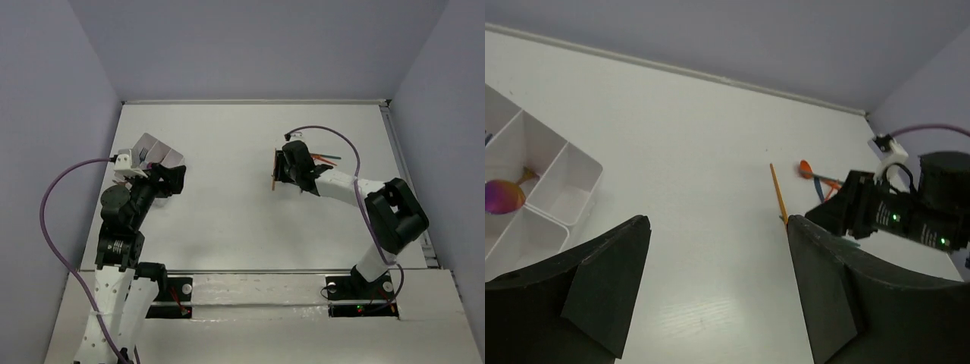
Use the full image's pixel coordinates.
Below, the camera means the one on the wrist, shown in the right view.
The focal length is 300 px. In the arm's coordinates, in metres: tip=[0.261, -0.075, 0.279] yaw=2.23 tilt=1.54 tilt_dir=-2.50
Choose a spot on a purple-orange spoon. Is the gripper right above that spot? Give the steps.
Purple-orange spoon: at (501, 196)
Where the gripper would land: (629, 327)
Gap right in the image ≈ -0.145 m
Gap up in the image ≈ 0.074 m
Image right, in the arm's axes = (cos(yaw), sin(yaw)) = (cos(2.23), sin(2.23)) = (-0.612, 0.790)
Image up, in the arm's axes = (-sin(yaw), cos(yaw)) = (-0.790, -0.612)
Move = gap right × image right + gap up × image up = -0.145 × (-0.612, 0.790) + 0.074 × (-0.790, -0.612) = (0.030, -0.160) m
Goal = tip + move = (0.261, -0.075) + (0.030, -0.160) = (0.291, -0.235) m
Length of the move = √(0.030² + (-0.160)²) = 0.163 m
Lined up (within 0.02 m)? 0.163 ≥ 0.02, so no
